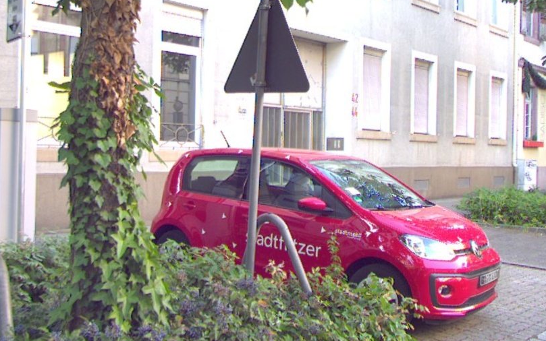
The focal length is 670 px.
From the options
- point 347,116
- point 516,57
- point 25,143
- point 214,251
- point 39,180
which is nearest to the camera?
point 214,251

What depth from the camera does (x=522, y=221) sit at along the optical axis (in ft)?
44.5

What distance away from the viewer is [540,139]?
24.1 m

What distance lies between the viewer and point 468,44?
65.3 ft

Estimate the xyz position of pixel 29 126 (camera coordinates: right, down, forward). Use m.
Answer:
(-12.76, -2.24, 34.26)

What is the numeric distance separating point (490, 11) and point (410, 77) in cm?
554

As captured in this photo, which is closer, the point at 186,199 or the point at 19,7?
the point at 186,199

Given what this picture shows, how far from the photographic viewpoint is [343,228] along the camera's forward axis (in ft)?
19.1

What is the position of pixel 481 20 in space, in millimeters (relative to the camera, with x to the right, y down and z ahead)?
(6278, -4377, 20626)

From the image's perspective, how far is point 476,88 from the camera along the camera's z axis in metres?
20.5

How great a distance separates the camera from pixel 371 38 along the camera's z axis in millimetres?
15905

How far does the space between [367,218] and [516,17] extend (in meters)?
19.3

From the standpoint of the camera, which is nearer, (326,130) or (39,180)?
(39,180)

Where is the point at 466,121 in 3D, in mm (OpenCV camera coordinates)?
(5745, -1419, 20384)

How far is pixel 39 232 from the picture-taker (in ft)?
30.2

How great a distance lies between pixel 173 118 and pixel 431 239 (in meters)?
8.88

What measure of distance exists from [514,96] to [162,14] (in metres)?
15.1

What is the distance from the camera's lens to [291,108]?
1469 centimetres

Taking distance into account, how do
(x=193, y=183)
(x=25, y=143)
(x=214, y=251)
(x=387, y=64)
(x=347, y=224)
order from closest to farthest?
(x=347, y=224) < (x=214, y=251) < (x=193, y=183) < (x=387, y=64) < (x=25, y=143)

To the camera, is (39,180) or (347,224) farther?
(39,180)

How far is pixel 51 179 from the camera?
943 centimetres

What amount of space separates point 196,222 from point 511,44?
18391 mm

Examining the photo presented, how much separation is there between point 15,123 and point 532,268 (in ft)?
101
